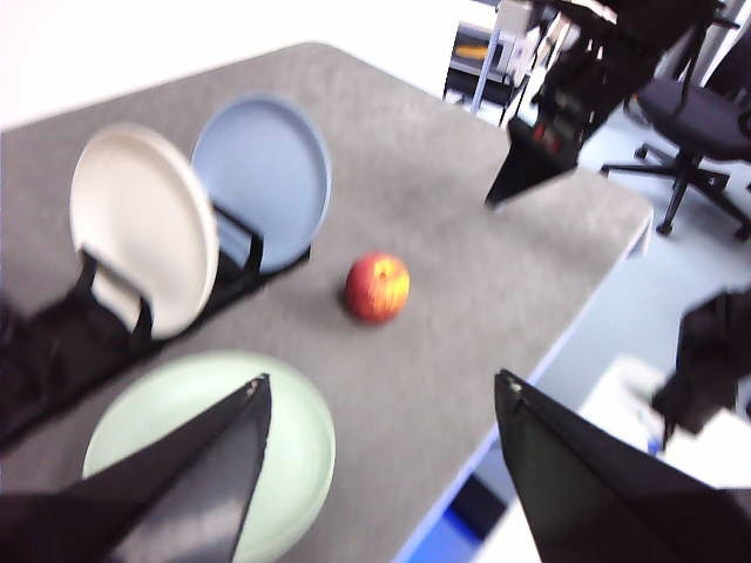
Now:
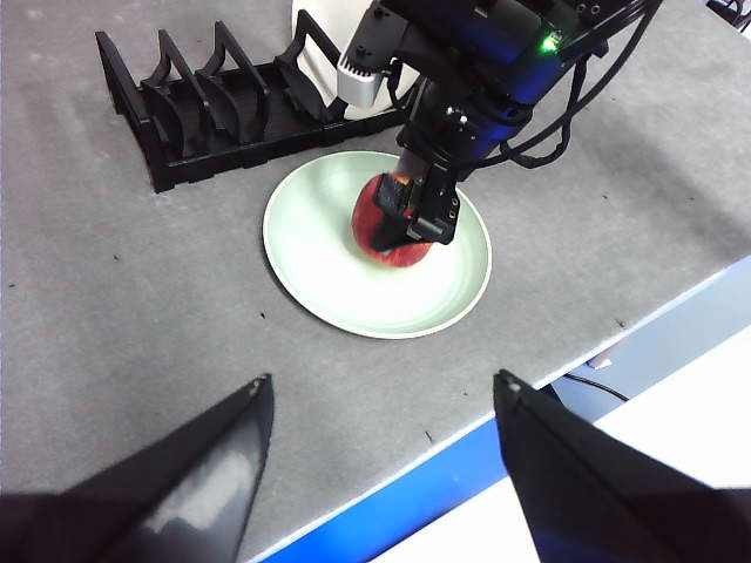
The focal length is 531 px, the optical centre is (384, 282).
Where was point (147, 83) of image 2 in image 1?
out of view
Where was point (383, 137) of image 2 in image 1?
[202, 336]
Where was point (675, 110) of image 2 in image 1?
[470, 219]
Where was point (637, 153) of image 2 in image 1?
[447, 271]
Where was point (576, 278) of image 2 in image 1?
[421, 423]
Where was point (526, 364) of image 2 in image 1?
[392, 541]
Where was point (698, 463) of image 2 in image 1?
out of view
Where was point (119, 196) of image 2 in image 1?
out of view
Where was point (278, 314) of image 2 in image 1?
out of view
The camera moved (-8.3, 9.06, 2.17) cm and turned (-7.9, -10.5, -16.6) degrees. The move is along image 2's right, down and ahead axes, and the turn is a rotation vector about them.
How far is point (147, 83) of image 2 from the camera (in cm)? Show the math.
Match in image 1: out of view, so can't triangulate
Estimated depth: about 49.7 cm
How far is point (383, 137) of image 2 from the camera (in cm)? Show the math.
Match in image 1: (202, 336)
Lens distortion: small
Without the rotation = (202, 336) rotated by (7.9, 10.5, 16.6) degrees = (307, 224)
Shift in y = 224 - 137 = 87 px
Pixels from centre = 224 - 282 = -58 px
Depth = (focal length * move down - pixels from centre * move ahead) / shift = (531 * 9.06 - (-58) * 2.17) / 87 = (4810.86 - (-125.86)) / 87 = 4936.72 / 87 = 56.7 cm
